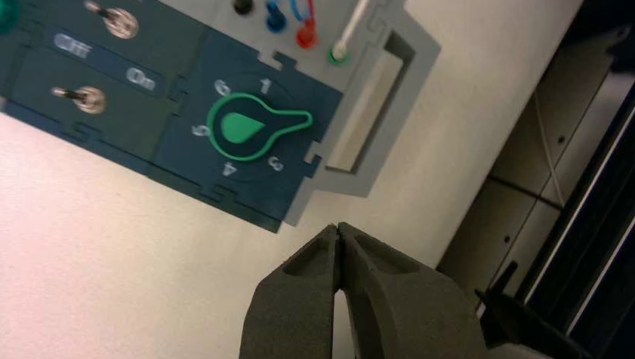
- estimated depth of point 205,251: 32.5 centimeters
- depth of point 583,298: 28.0 centimeters
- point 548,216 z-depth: 41.9 centimeters
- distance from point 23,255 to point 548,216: 59.5 centimeters
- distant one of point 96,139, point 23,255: Point 23,255
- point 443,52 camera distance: 31.1 centimeters
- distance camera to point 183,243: 32.3 centimeters
